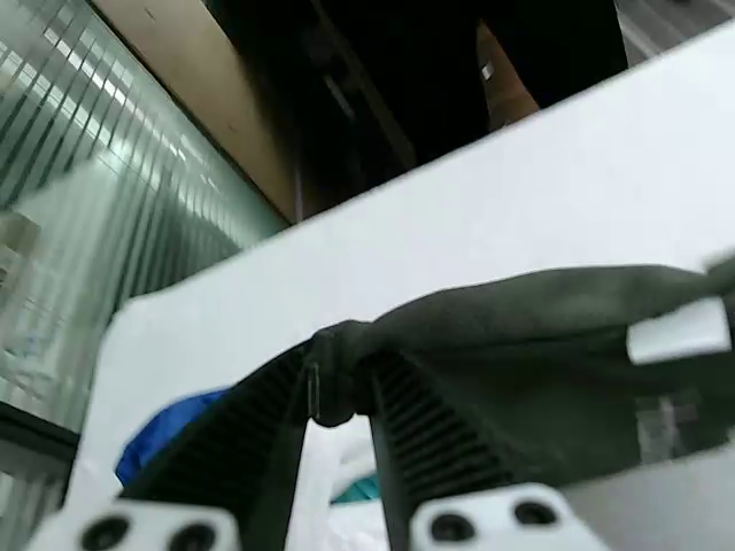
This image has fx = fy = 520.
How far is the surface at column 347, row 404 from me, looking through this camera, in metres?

0.124 m

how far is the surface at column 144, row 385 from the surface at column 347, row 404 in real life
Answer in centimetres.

55.7 cm

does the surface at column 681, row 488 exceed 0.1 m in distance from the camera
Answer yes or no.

Yes

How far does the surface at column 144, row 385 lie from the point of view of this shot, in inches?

24.0 in

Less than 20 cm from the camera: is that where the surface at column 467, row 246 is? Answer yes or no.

No

